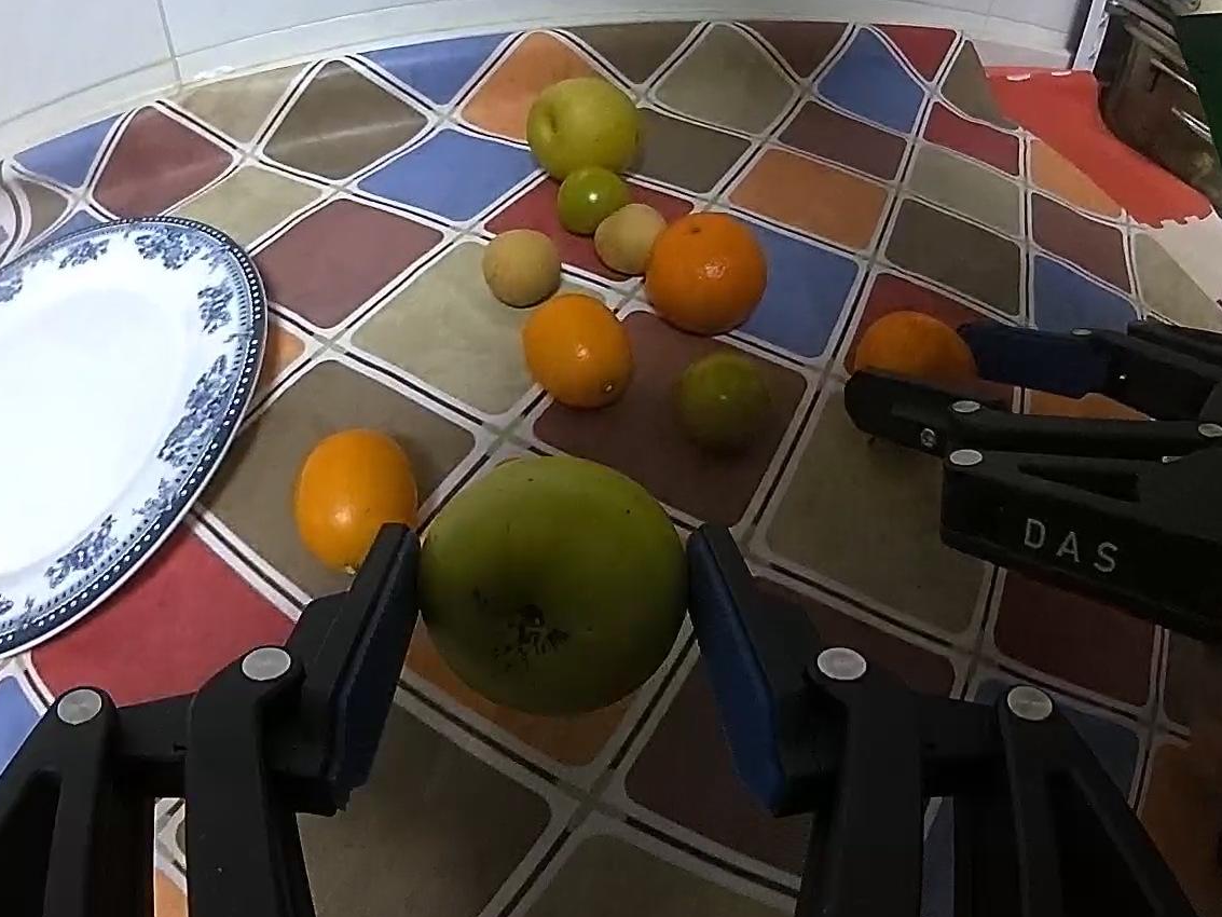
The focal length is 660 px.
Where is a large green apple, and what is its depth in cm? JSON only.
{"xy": [550, 583], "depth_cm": 10.0}
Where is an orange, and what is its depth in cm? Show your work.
Position in the image: (574, 344)
Endpoints: (539, 307), (617, 397)
Size in the image = √((617 - 539)² + (397 - 307)²) = 119 px
Actual size ≈ 3.5 cm
Distance = focal length × actual size / size in the image = 660 × 3.5 / 119 = 19.4 cm
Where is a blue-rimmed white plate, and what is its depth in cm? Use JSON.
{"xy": [53, 427], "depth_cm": 19.6}
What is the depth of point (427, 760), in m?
0.13
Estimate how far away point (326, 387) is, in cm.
21.1
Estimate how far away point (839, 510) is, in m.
0.18
